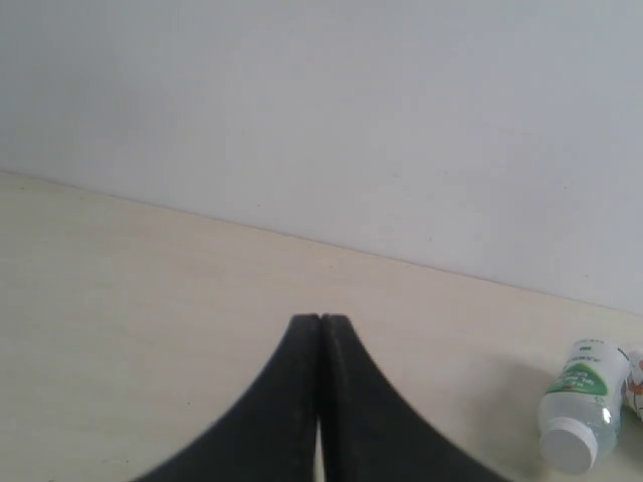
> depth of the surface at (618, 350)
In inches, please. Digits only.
20.0
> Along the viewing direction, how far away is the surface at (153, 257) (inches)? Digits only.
22.3
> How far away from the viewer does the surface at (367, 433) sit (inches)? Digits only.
2.7
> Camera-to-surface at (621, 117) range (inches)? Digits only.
25.3
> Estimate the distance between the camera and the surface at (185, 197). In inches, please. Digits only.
26.9
